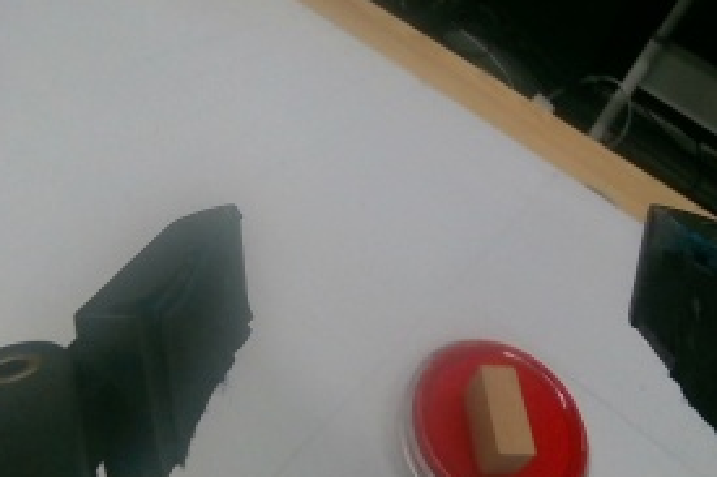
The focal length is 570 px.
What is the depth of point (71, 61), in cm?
33.7
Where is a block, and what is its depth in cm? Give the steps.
Location: (504, 452)
Endpoints: (488, 367), (509, 474)
Span in the image = √((509 - 488)² + (474 - 367)²) = 109 px
Physical span ≈ 3.9 cm
Distance = focal length × physical span / span in the image = 570 × 3.9 / 109 = 20.4 cm
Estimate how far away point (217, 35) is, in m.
0.398
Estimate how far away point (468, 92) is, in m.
0.466
